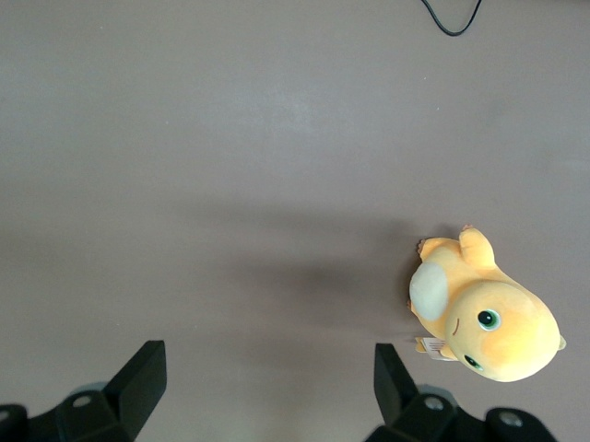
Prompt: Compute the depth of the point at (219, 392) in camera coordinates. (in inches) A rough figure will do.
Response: about 25 in

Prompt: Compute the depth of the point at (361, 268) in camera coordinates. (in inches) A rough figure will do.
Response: about 23 in

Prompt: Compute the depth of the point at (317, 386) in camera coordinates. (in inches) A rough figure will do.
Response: about 25 in

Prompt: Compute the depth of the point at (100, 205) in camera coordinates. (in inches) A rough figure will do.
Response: about 22 in

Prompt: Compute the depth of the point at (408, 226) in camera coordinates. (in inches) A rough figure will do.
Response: about 23 in

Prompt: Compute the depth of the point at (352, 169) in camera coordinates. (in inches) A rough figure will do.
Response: about 22 in

